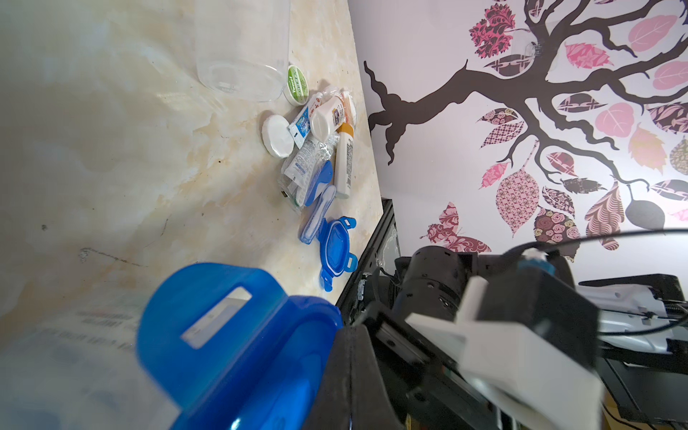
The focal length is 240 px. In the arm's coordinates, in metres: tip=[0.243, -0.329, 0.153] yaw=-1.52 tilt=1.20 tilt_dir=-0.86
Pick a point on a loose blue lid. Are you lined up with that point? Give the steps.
Loose blue lid: at (336, 248)
Going straight down, the gripper lands at: (147, 303)
Error right in the picture: about 0.269 m
Error up in the picture: about 0.029 m
Picture right, in the arm's axes = (cos(yaw), sin(yaw)) = (cos(-1.52), sin(-1.52)) = (0.051, -0.999)
Picture up, in the arm's axes = (-sin(yaw), cos(yaw)) = (0.999, 0.051)
Move = error right * picture right + error up * picture up = 0.269 * (0.051, -0.999) + 0.029 * (0.999, 0.051) = (0.043, -0.267) m
Goal = tip + move = (0.243, -0.329) + (0.043, -0.267) = (0.286, -0.596) m
Length of the move = sqrt(0.043^2 + (-0.267)^2) = 0.270 m
Lined up (within 0.02 m)? 0.270 >= 0.02, so no
